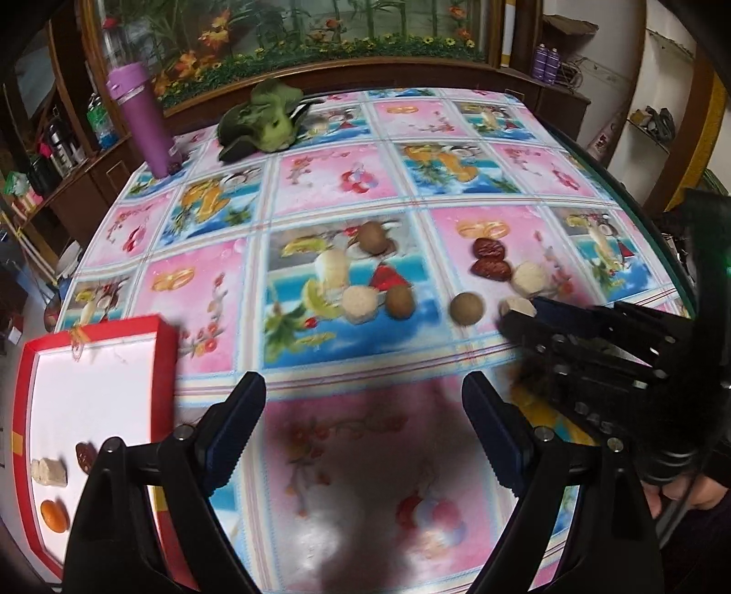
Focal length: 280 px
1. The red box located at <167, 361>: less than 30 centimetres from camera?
yes
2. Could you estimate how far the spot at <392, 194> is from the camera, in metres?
around 0.250 metres
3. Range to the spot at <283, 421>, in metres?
around 0.147 metres
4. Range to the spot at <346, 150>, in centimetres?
around 30.6 centimetres
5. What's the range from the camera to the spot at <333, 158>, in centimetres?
around 29.6 centimetres
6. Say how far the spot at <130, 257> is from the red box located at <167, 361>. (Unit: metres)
around 0.179 metres
